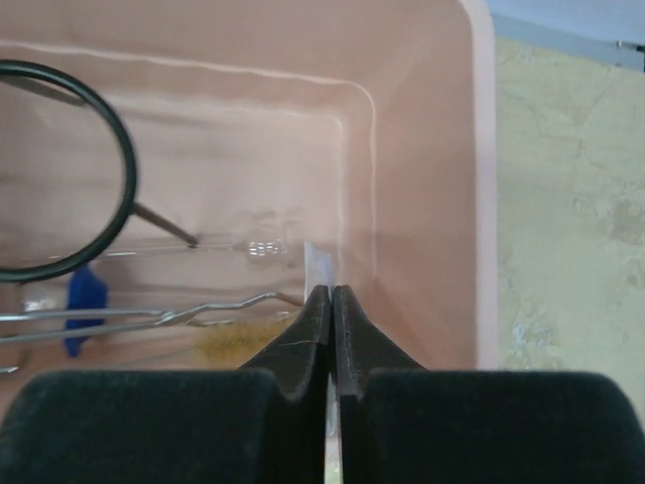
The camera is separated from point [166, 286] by 28.9 cm.
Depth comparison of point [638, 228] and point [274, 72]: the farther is point [638, 228].
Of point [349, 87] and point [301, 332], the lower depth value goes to point [301, 332].
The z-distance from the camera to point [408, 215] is 25.4 cm.
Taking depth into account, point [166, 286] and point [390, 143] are 17.1 cm apart.
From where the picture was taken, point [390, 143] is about 27.3 cm away.
